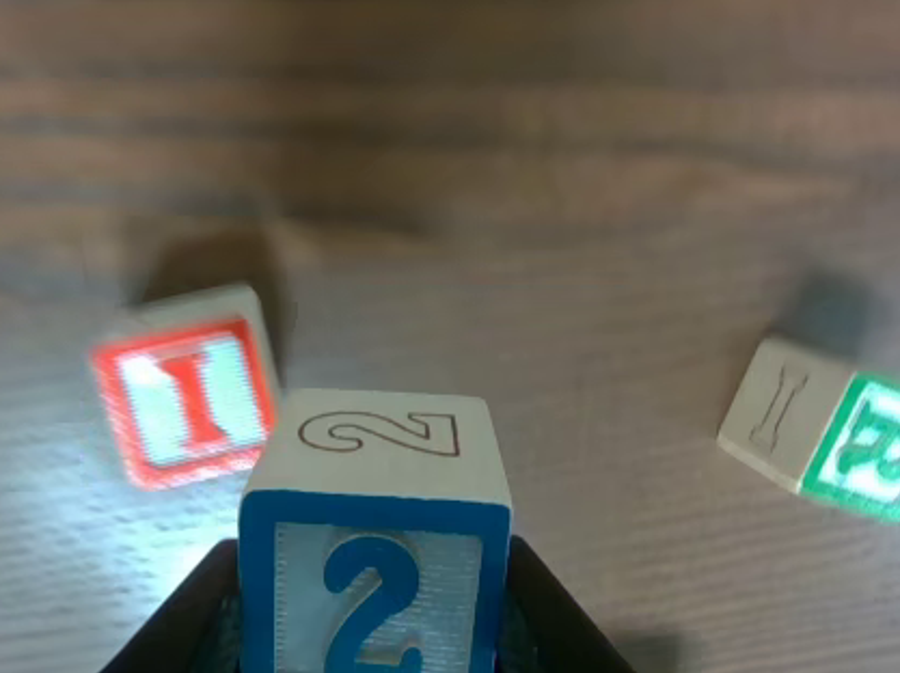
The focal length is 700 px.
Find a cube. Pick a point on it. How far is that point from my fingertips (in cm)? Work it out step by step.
Where the fingertips would meet: at (354, 576), depth ≈ 9.5 cm
Cube: at (378, 490), depth ≈ 7.7 cm
Ahead = object depth - fingertip depth = 7.7 - 9.5 = -1.8 cm
Right of the fingertips ≈ 0.3 cm
Down from the fingertips ≈ -1.6 cm
Total distance = √(ahead² + right² + down²) = √((-1.8)² + 0.3² + (-1.6)²) = 2.4 cm
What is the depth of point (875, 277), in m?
0.176
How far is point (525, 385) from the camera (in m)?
0.172
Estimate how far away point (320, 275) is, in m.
0.160
